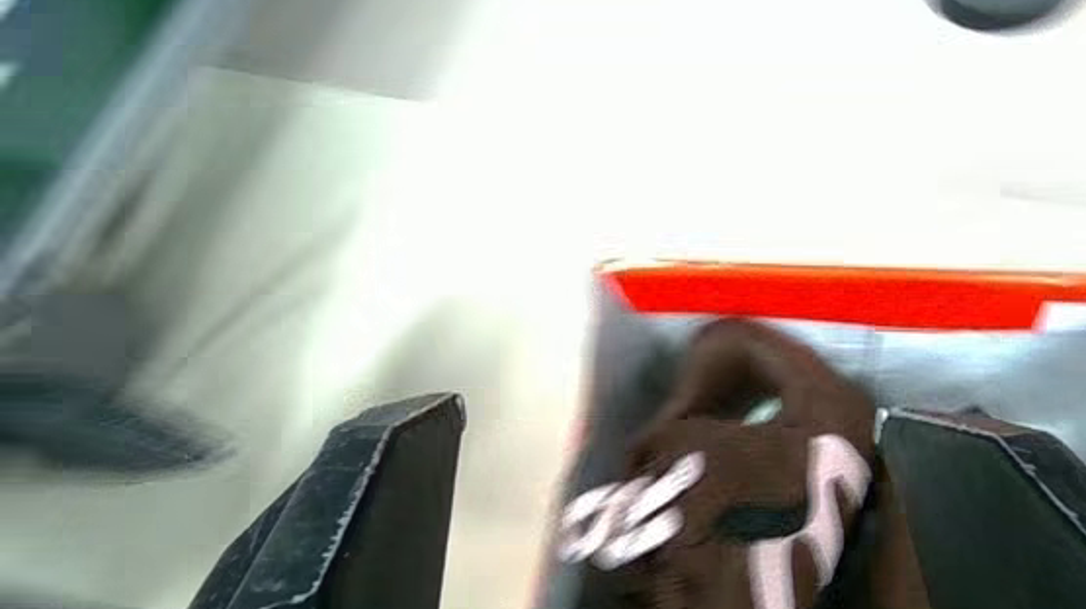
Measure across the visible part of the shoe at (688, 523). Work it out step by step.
Actual size ~ 6.0 cm
Edge pixels: (592, 490), (832, 574)
Size in pixels = sqrt((832 - 592)**2 + (574 - 490)**2) = 254 px
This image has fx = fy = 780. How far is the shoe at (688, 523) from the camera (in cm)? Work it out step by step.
Depth = focal length * actual size / size in pixels = 780 * 6.0 / 254 = 18.4 cm
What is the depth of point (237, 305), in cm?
32.5
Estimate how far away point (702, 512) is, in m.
0.185
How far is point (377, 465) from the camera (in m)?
0.072
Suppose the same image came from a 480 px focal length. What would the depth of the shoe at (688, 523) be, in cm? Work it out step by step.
Depth = focal length * actual size / size in pixels = 480 * 6.0 / 254 = 11.3 cm
